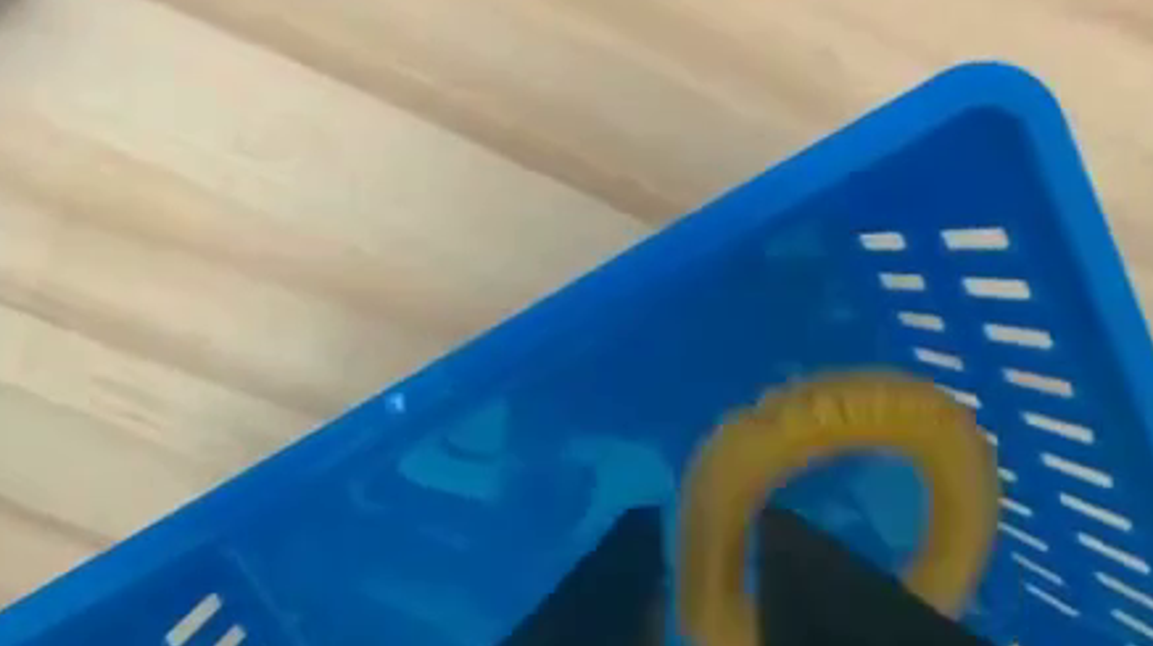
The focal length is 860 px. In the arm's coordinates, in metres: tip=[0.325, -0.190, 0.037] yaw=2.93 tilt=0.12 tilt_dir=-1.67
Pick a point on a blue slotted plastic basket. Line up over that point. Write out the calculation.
Blue slotted plastic basket: pixel (455, 470)
Going straight down, the gripper lands at: (694, 442)
Gap right in the picture ≈ -0.042 m
Gap up in the picture ≈ -0.005 m
Picture right, in the arm's axes = (cos(yaw), sin(yaw)) = (cos(2.93), sin(2.93)) = (-0.978, 0.210)
Picture up, in the arm's axes = (-sin(yaw), cos(yaw)) = (-0.210, -0.978)
Move = gap right · picture right + gap up · picture up = -0.042 · (-0.978, 0.210) + (-0.005) · (-0.210, -0.978) = (0.042, -0.004) m
Target = tip + move = (0.325, -0.190) + (0.042, -0.004) = (0.367, -0.194) m
Distance to move = √(0.042² + (-0.004)²) = 0.042 m
Lined up to begin with (within 0.02 m)? 0.042 ≥ 0.02, so no
